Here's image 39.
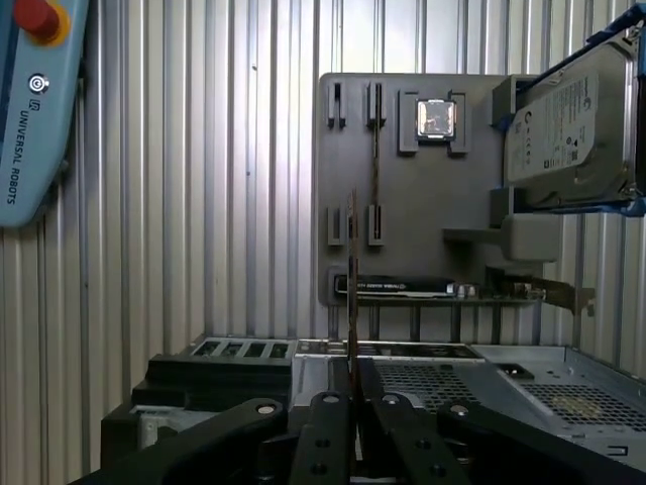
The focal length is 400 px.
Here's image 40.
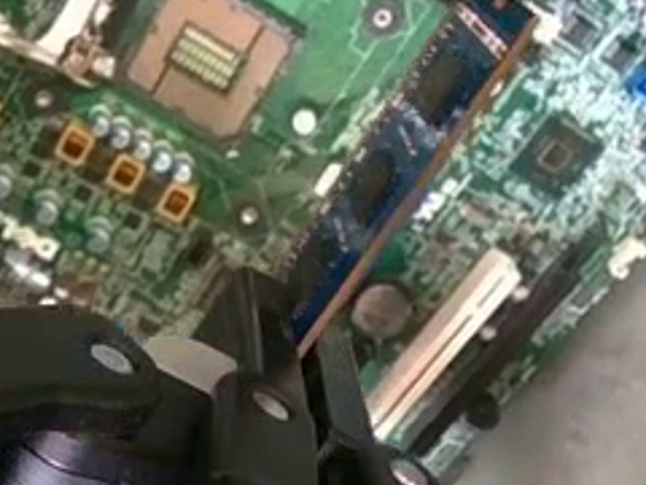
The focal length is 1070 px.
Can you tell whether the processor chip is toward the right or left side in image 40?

left

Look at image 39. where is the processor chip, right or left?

right

